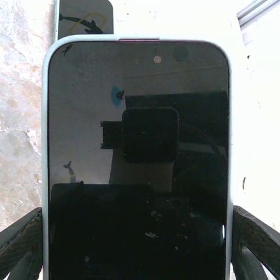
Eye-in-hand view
3D distance between the spot at 175,234 and the spot at 108,218: 1.0 inches.
camera-to-spot at 17,45 distance: 8.7 inches.
depth of the spot at 250,90: 20.7 inches.
estimated depth of the spot at 35,147: 8.1 inches.
Distance (the spot at 250,90, the spot at 39,114): 18.6 inches.
